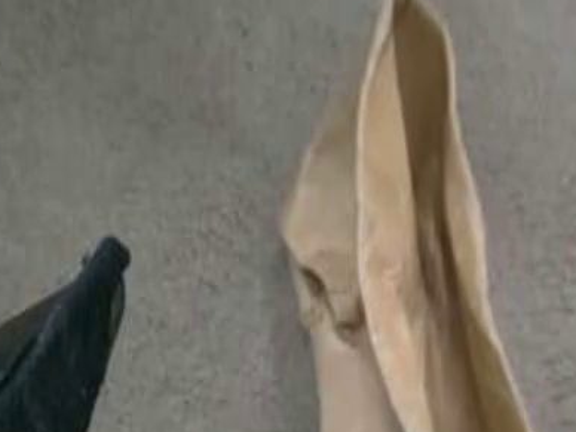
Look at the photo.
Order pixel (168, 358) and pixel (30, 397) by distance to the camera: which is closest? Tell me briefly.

I'd say pixel (30, 397).

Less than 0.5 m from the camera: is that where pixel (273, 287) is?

Yes.

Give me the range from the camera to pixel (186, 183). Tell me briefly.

Depth: 0.259 m.

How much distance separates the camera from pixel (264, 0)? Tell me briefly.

It's roughly 0.306 m from the lens.

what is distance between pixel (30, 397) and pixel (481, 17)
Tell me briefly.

About 0.279 m apart.

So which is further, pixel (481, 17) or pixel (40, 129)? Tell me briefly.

Pixel (481, 17) is further.

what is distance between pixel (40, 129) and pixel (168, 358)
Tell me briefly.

Around 0.076 m.

